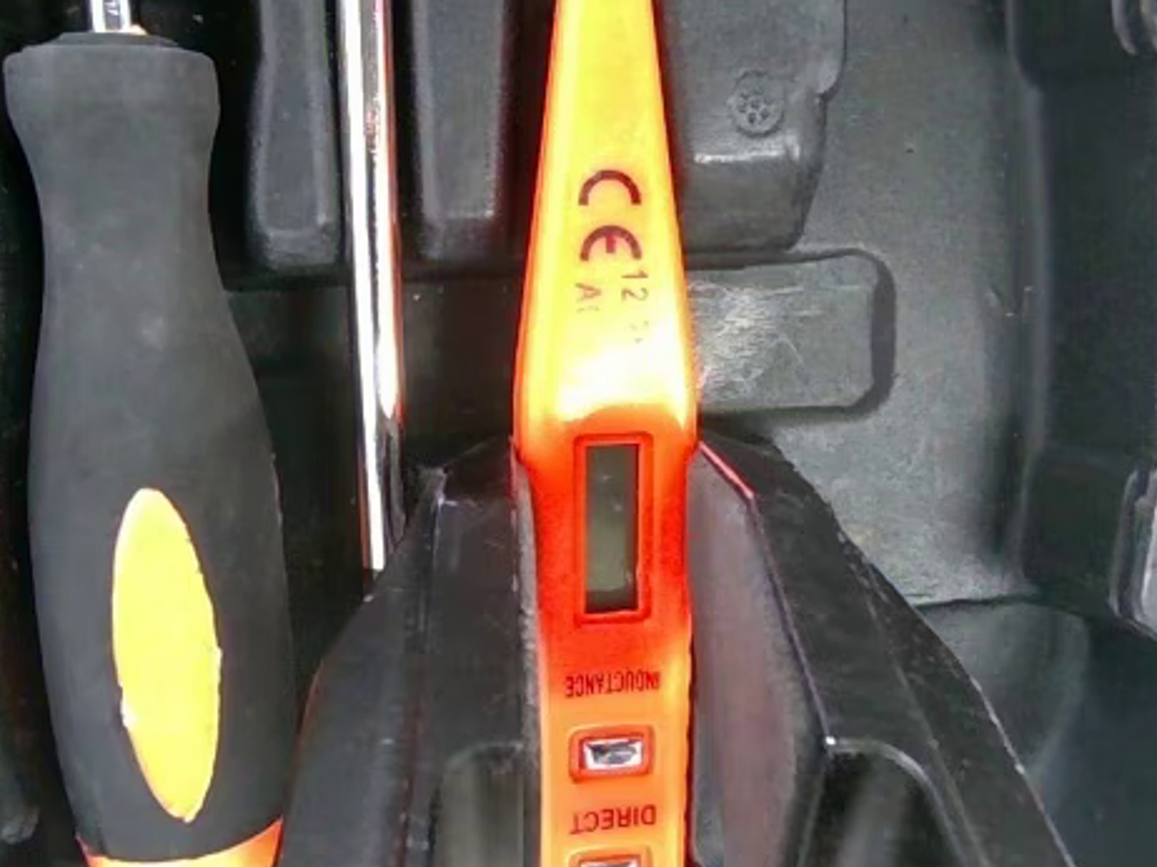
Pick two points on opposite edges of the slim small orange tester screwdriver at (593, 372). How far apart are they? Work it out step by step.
Physical size ≈ 1.6 cm
Endpoints: (519, 372), (694, 372)
Size in pixels = 694 − 519 = 175 px
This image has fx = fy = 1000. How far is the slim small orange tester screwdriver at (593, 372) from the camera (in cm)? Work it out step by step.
Distance from the camera = focal length × physical size ÷ size in pixels = 1000 × 1.6 ÷ 175 = 9.1 cm
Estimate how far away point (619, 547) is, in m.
0.093
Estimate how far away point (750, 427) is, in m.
0.117
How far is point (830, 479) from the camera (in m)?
0.120
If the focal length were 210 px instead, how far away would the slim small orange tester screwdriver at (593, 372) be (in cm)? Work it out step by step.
Distance from the camera = focal length × physical size ÷ size in pixels = 210 × 1.6 ÷ 175 = 1.9 cm
